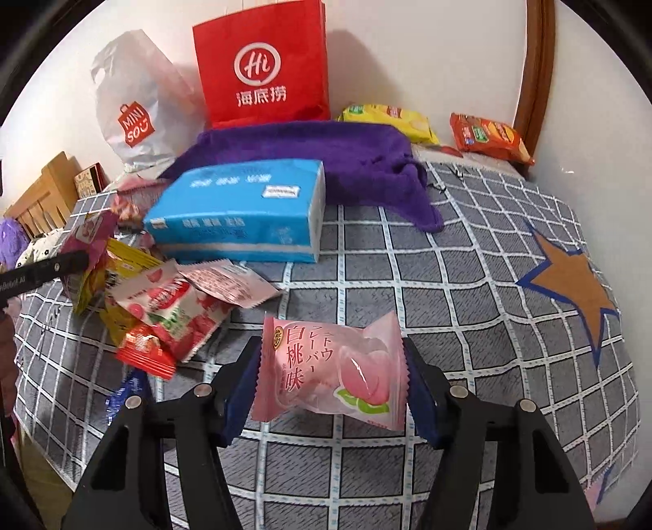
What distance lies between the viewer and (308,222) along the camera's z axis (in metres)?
0.168

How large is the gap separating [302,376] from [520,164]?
623mm

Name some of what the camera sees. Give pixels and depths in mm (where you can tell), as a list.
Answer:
- red paper bag [261,65]
- pale pink peach snack packet [330,371]: 96 mm
- yellow packet [387,120]: 376 mm
- purple towel [346,159]: 321 mm
- white plastic bag [135,106]
- blue tissue pack [245,212]: 167 mm

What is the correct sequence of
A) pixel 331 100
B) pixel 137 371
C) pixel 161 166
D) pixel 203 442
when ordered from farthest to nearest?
pixel 331 100 → pixel 161 166 → pixel 137 371 → pixel 203 442

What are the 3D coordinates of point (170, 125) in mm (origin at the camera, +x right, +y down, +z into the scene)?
(-311, -293, 343)

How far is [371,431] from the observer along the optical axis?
0.123 m

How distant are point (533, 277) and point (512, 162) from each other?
1.304 ft

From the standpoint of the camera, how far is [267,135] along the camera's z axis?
374 millimetres

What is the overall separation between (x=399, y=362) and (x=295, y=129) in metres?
0.406

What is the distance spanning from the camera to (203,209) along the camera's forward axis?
6.77 inches

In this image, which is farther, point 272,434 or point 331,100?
point 331,100

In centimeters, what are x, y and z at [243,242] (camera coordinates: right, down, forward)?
(-7.0, -2.8, 19.0)

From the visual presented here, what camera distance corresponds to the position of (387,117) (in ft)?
1.246

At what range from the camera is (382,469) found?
0.358 feet

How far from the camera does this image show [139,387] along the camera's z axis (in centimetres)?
12.5

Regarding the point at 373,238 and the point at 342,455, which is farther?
the point at 373,238

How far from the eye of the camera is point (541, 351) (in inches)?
5.44

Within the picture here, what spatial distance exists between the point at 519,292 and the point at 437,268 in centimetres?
8.5
